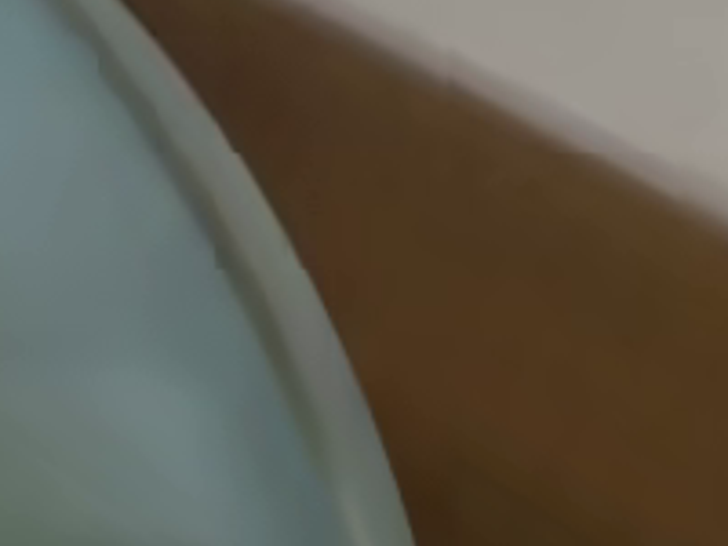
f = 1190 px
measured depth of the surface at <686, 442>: 36 centimeters
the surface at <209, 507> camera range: 9 centimeters
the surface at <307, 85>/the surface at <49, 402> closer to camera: The surface at <49, 402>
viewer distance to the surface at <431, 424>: 35 centimeters
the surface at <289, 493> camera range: 9 centimeters
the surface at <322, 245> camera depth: 39 centimeters
